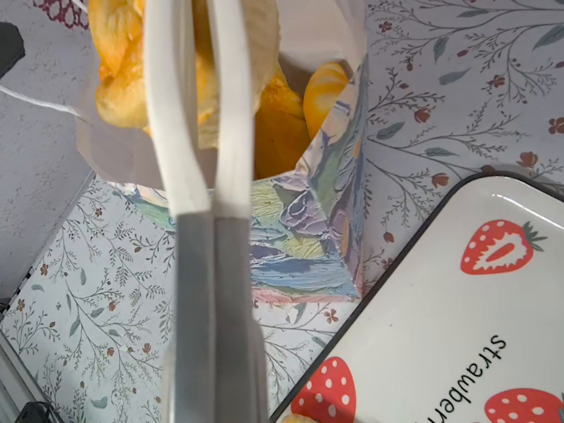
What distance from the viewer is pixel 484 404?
35.1 cm

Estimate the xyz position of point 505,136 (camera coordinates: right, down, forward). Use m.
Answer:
(0.214, -0.067, 0.431)

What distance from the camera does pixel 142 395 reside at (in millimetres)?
436

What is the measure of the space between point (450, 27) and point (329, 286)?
1.074 feet

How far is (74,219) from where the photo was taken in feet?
1.847

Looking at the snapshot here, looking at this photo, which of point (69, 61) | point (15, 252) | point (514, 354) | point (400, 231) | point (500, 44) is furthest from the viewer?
point (15, 252)

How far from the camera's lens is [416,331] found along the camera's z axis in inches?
15.07

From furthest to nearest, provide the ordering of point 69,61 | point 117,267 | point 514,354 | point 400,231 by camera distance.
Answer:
1. point 69,61
2. point 117,267
3. point 400,231
4. point 514,354

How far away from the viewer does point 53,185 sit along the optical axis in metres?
0.607

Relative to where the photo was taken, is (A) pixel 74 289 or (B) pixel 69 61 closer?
(A) pixel 74 289

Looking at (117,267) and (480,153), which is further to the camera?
(117,267)

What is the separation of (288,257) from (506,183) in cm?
24.2

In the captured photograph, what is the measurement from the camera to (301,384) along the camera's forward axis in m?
0.380

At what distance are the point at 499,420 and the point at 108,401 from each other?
412mm

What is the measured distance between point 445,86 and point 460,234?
16.1 centimetres

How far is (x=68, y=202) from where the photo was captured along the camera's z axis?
63.0 cm

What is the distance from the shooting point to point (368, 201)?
0.445 m

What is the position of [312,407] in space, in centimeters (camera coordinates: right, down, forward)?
(2.7, 18.1, 37.8)

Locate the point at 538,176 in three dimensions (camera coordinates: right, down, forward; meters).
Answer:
(0.232, -0.029, 0.409)

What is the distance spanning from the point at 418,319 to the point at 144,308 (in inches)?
12.57

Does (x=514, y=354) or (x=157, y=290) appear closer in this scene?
(x=514, y=354)

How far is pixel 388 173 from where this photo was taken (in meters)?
0.450

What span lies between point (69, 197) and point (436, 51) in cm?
58.0
